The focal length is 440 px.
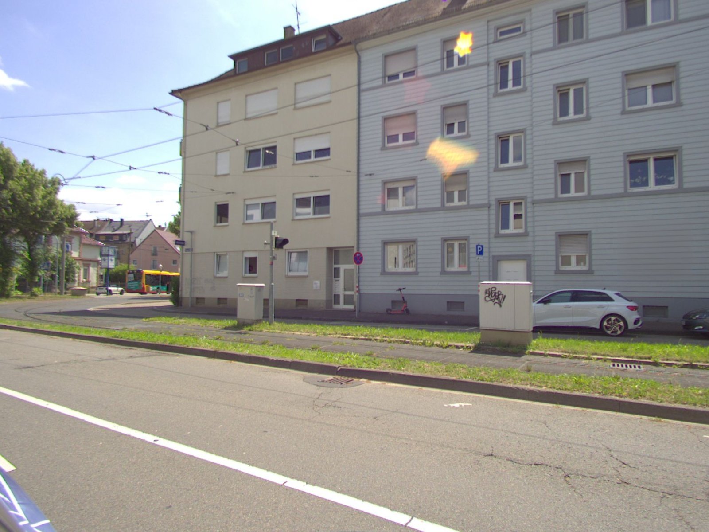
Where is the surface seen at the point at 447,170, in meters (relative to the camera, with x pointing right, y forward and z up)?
(4.28, 20.35, 4.30)

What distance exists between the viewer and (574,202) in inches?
701

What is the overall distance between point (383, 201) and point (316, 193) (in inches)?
156

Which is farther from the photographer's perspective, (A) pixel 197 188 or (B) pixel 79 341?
(A) pixel 197 188

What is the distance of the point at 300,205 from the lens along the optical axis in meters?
24.2

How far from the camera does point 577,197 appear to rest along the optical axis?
698 inches

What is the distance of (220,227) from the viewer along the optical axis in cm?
2650

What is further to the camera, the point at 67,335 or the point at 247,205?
the point at 247,205

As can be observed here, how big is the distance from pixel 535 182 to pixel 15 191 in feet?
121

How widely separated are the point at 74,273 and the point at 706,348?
235 ft

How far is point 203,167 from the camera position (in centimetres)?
2720

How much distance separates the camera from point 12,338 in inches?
373

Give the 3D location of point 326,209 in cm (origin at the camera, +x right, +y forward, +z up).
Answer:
(-144, 2307, 289)

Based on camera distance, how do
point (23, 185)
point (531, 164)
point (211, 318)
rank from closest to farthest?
1. point (211, 318)
2. point (531, 164)
3. point (23, 185)

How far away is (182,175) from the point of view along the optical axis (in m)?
28.1

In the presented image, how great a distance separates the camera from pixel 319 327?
39.2 feet

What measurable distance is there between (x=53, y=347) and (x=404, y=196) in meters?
16.1

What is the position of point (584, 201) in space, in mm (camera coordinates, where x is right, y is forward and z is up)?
(9167, 17622, 2492)

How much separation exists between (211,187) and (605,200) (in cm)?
2097

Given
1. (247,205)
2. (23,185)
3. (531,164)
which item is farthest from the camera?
(23,185)

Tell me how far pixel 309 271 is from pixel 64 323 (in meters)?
12.6

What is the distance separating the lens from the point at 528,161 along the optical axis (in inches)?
737
